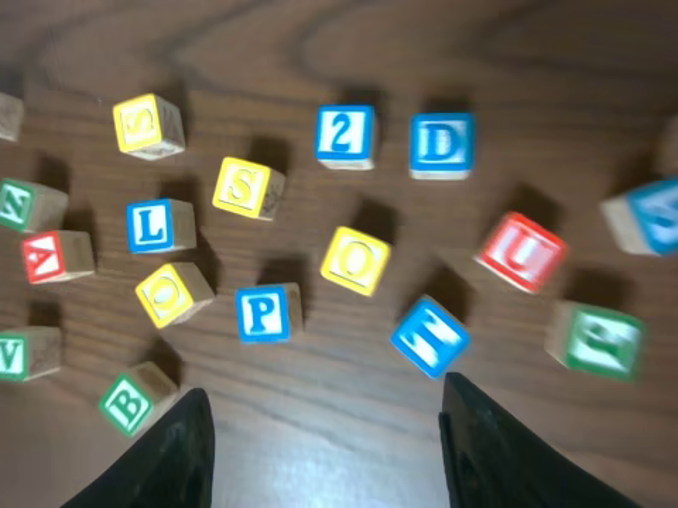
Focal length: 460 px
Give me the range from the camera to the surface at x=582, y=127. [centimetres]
~25.3 cm.
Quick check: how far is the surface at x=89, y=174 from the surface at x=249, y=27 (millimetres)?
~150 mm.
